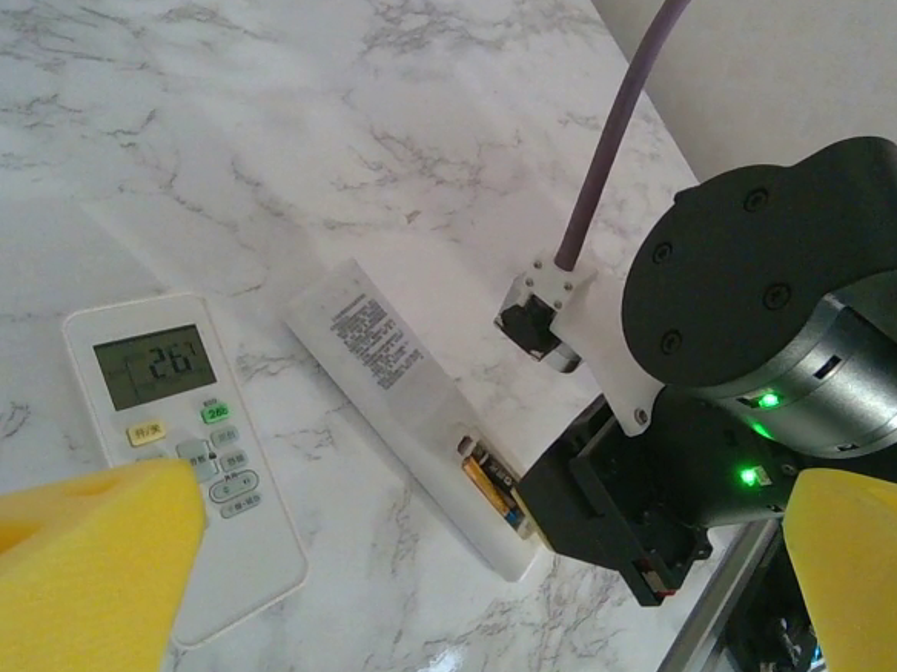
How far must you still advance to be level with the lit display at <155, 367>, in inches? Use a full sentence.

The forward distance from the fingertips along the gripper's pointing direction to the lit display at <155, 367> is 4.8in.

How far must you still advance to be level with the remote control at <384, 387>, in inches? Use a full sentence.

The forward distance from the fingertips along the gripper's pointing direction to the remote control at <384, 387> is 6.6in.

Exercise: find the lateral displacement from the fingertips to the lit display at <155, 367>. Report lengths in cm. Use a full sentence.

To line the gripper up with the lit display at <155, 367>, it needs to move 13.4cm left.

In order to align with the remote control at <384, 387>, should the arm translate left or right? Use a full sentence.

The lateral correction needed for the remote control at <384, 387> is to the left.

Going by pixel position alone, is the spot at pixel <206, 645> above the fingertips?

No.

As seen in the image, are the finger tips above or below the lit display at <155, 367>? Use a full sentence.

In the image, the finger tips are below the lit display at <155, 367>.

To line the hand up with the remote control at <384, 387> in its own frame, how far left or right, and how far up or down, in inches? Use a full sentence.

To center the remote control at <384, 387> on the tool axis, the gripper moves 2.2in left and 4.2in down.

